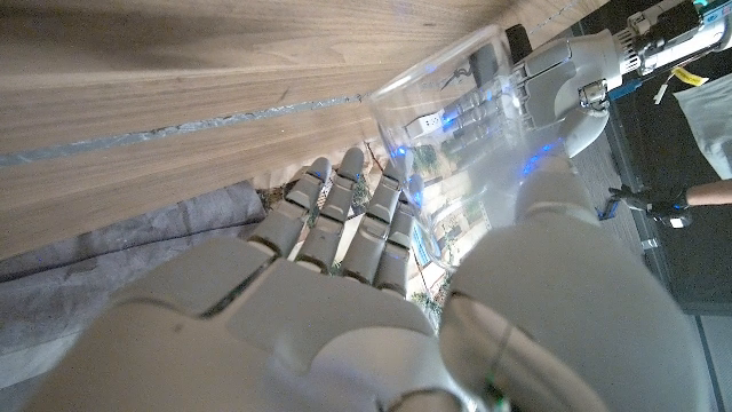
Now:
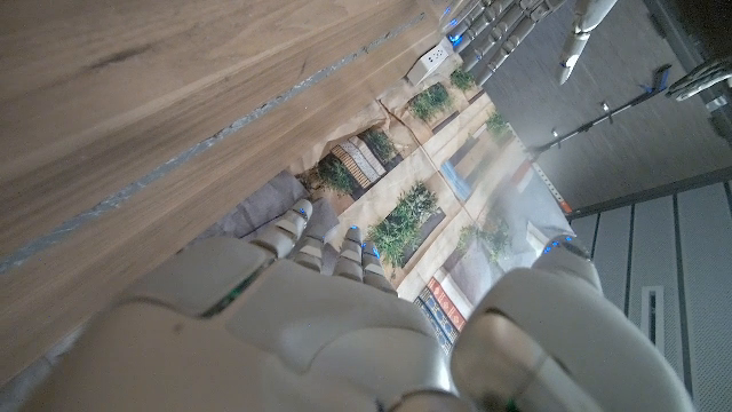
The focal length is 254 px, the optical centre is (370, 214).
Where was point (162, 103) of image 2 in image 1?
[71, 81]
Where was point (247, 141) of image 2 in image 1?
[200, 145]
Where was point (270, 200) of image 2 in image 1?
[219, 208]
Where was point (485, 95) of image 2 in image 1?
[465, 173]
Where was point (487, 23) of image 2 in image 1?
[474, 120]
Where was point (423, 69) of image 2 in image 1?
[420, 128]
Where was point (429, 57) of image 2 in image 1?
[426, 121]
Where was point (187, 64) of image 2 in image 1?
[117, 50]
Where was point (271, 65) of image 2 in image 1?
[243, 82]
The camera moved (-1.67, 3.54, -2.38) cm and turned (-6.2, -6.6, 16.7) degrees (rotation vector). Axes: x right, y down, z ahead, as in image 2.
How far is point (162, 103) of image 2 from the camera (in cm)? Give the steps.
Match in image 1: (71, 81)
Lens distortion: small, but non-square pixels can throw off triangulation
Depth by eye ≈ 17.2 cm
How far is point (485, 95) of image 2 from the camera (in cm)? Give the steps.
Match in image 1: (465, 173)
Lens distortion: small, but non-square pixels can throw off triangulation
Depth by eye ≈ 98.1 cm
